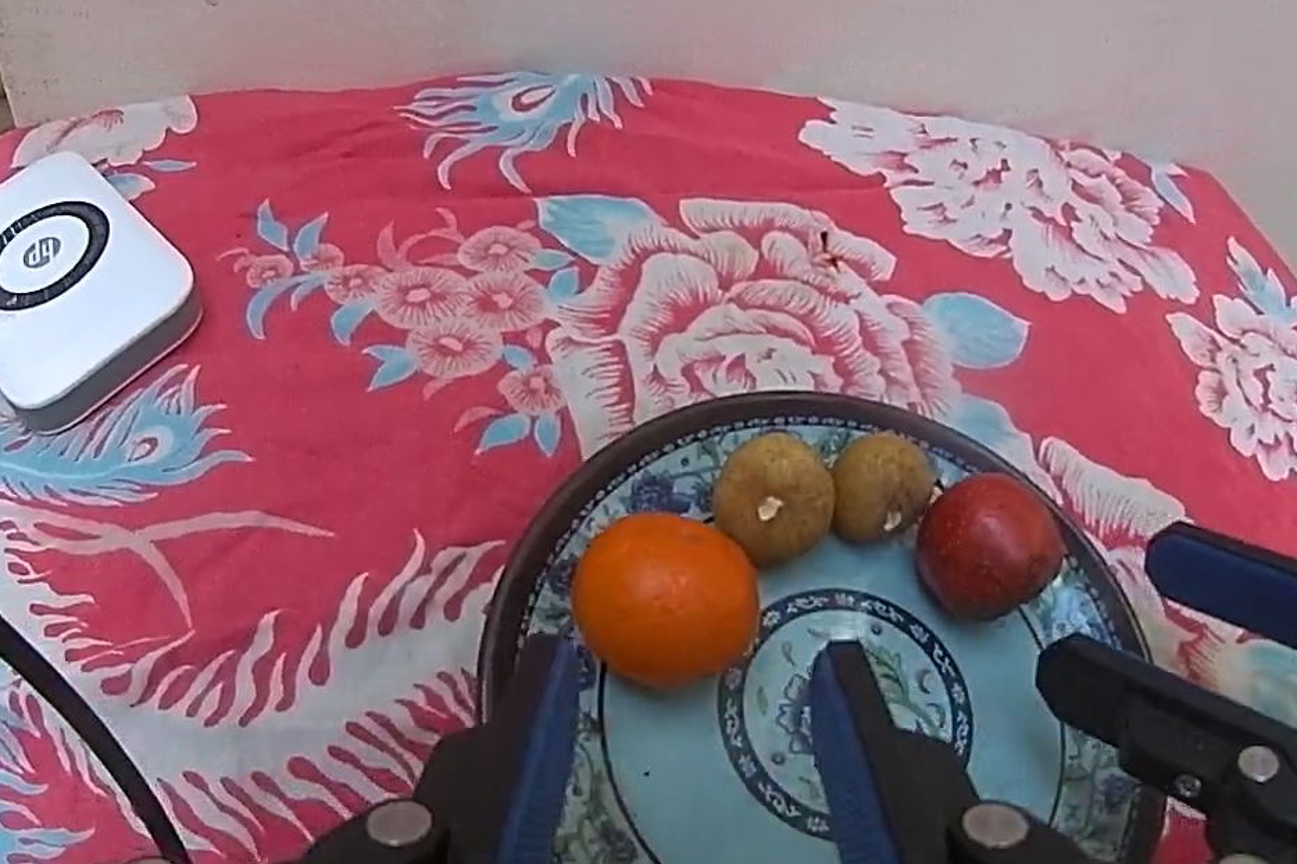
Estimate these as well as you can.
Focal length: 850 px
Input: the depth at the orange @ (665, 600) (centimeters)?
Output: About 14.8 centimeters.
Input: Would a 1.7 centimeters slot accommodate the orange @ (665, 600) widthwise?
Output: nope
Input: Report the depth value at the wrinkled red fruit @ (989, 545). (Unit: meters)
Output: Roughly 0.168 meters from the viewpoint.
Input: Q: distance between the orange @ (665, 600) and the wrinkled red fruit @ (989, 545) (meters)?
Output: The distance is about 0.070 meters.
